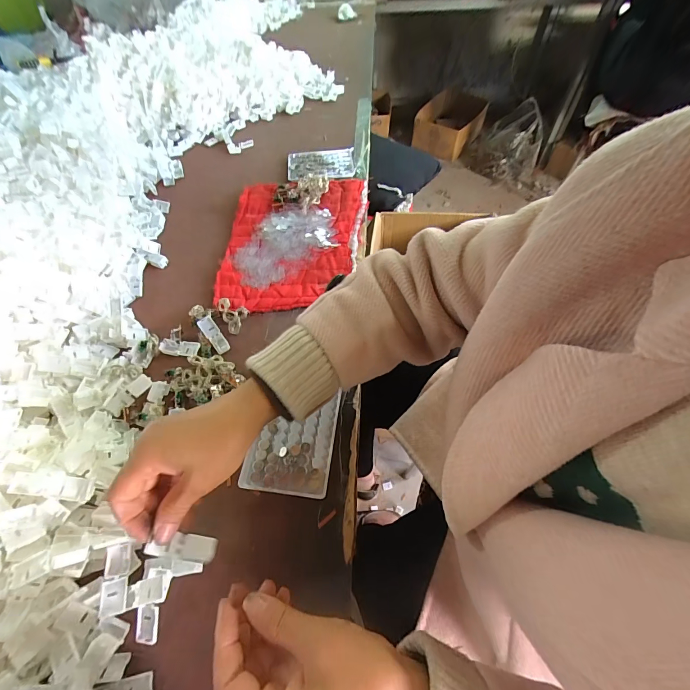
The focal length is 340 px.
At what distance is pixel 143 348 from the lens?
0.459 meters

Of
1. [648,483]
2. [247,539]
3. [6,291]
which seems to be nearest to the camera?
[648,483]

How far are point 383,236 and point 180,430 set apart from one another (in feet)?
2.932

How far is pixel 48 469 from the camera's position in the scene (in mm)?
323

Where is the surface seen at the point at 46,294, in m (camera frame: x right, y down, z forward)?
(-0.391, -0.066, 0.452)

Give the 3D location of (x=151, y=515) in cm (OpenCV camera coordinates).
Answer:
(-15.5, 13.6, 27.5)

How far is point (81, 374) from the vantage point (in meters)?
0.419

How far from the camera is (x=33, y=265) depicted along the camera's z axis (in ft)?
1.484

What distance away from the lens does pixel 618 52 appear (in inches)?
48.99

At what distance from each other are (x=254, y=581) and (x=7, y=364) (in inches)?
14.15

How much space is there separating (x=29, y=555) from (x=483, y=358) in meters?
0.418

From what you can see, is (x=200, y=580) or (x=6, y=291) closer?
(x=200, y=580)

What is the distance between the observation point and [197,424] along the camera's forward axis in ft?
0.853

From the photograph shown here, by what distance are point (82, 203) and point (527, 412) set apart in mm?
698

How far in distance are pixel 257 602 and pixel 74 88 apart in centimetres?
98.2

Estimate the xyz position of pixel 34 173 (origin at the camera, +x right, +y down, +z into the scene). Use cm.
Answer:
(-50.1, -27.7, 55.6)

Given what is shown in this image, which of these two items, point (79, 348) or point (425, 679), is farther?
point (79, 348)

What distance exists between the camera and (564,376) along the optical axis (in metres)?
0.184

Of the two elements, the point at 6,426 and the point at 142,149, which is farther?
the point at 142,149

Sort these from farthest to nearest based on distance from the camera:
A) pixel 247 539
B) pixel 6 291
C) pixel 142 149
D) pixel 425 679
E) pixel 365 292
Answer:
1. pixel 142 149
2. pixel 6 291
3. pixel 247 539
4. pixel 365 292
5. pixel 425 679

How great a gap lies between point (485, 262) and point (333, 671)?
289 mm

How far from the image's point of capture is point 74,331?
462mm

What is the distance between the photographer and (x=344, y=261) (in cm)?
53.7
